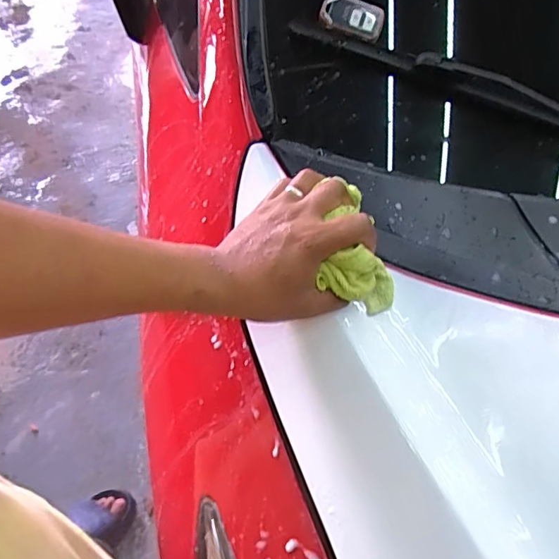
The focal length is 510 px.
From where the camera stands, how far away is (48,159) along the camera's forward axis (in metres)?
1.968

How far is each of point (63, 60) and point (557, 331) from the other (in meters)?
2.592

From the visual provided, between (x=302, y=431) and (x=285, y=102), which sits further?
(x=285, y=102)

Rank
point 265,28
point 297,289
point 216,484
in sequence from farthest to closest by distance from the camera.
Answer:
point 265,28, point 216,484, point 297,289

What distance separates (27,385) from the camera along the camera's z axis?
1416 millimetres

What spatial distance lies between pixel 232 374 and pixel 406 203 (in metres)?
0.239

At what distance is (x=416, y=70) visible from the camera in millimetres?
559

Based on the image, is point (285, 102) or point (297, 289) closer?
point (297, 289)

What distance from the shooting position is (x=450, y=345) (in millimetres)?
450

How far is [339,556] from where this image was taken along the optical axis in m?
0.418

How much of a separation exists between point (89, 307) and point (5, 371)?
133.7 cm

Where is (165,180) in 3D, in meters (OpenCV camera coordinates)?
(-0.146, -0.127, 0.647)

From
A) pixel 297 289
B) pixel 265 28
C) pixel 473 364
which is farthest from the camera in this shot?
pixel 265 28

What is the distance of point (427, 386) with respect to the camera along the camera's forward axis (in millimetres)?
438

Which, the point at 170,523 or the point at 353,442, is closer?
the point at 353,442

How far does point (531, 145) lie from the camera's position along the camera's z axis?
22.95 inches

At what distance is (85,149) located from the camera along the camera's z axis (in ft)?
6.604

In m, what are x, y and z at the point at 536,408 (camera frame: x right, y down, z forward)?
(0.218, 0.109, 0.431)

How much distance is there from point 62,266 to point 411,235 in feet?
1.003

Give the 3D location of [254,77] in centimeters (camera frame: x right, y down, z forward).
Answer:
(-2.5, -20.9, 52.0)

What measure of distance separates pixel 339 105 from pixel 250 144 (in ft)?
0.429

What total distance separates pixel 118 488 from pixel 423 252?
1.083 m

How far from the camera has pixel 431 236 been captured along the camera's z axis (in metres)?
0.480
